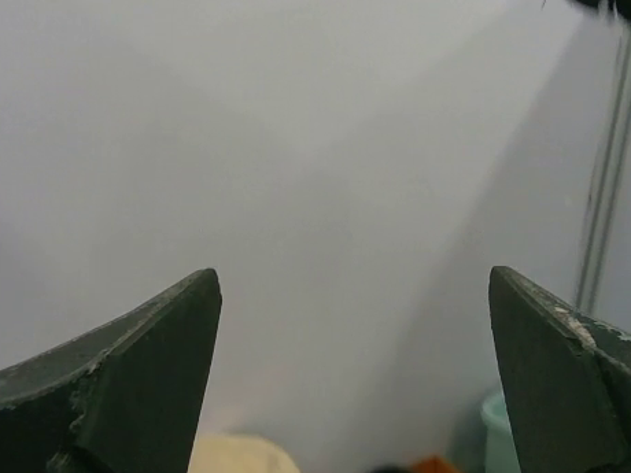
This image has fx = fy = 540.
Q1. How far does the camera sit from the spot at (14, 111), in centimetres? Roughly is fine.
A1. The camera is 47 centimetres from the spot at (14, 111).

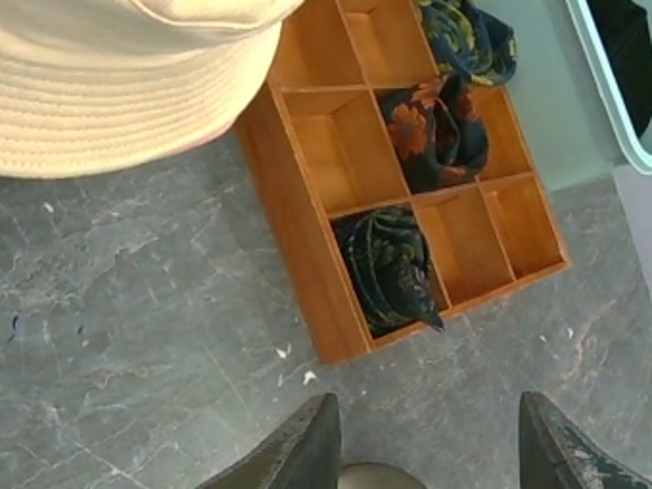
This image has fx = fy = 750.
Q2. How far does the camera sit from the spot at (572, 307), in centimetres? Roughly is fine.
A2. The camera is 71 centimetres from the spot at (572, 307).

